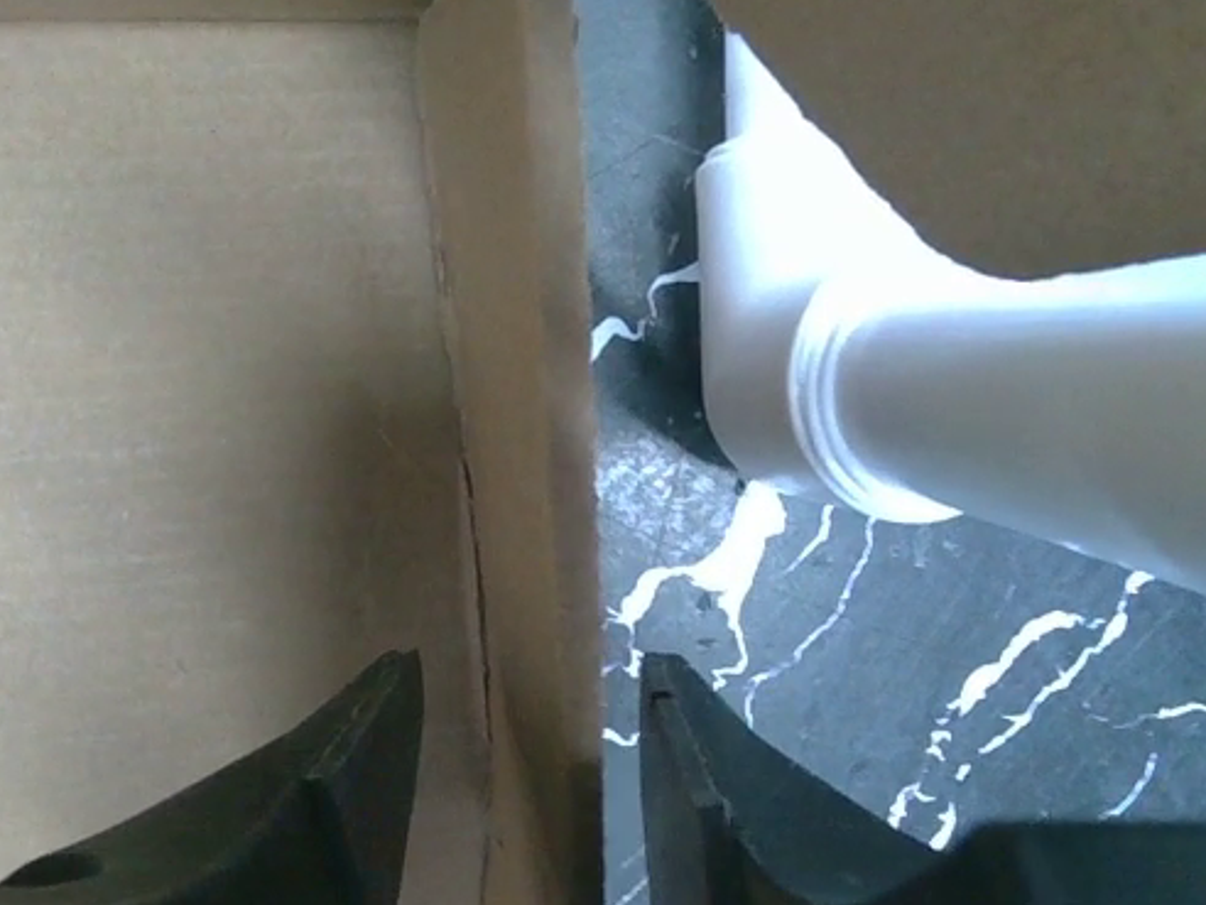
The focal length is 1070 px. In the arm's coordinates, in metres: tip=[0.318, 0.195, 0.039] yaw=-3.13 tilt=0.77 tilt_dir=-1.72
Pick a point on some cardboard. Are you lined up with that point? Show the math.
Cardboard: pixel (69, 420)
Spot straight below the gripper: (524, 673)
Offset right in the picture ≈ -0.064 m
Offset up in the picture ≈ 0.036 m
Picture right, in the arm's axes = (cos(yaw), sin(yaw)) = (cos(-3.13), sin(-3.13)) = (-1.000, -0.012)
Picture up, in the arm's axes = (-sin(yaw), cos(yaw)) = (0.012, -1.000)
Move = offset right * picture right + offset up * picture up = -0.064 * (-1.000, -0.012) + 0.036 * (0.012, -1.000) = (0.064, -0.035) m
Goal = tip + move = (0.318, 0.195) + (0.064, -0.035) = (0.382, 0.160) m
Length of the move = sqrt(0.064^2 + (-0.035)^2) = 0.073 m
Lined up (within 0.02 m)? 0.073 >= 0.02, so no
